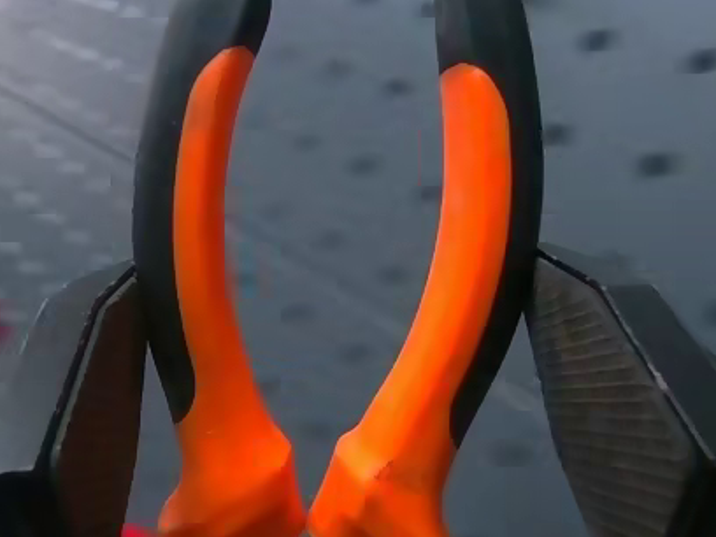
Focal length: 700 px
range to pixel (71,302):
8 centimetres
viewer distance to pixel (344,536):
9 centimetres
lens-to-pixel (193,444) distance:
9 centimetres
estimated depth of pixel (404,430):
9 centimetres
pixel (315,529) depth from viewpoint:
9 centimetres
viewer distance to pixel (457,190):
9 centimetres
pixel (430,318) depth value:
9 centimetres
